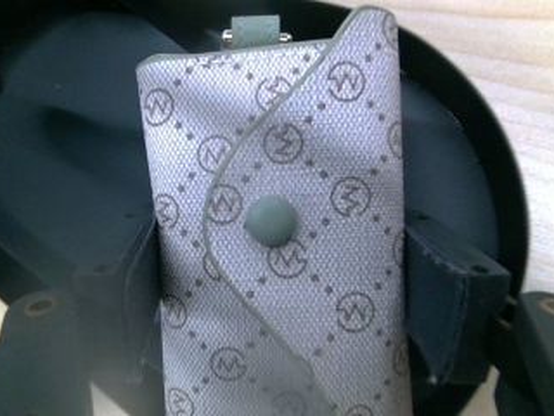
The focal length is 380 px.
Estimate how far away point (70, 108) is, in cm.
20.2
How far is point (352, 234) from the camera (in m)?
0.078
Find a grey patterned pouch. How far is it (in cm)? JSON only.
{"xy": [279, 234], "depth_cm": 7.7}
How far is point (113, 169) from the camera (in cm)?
18.3
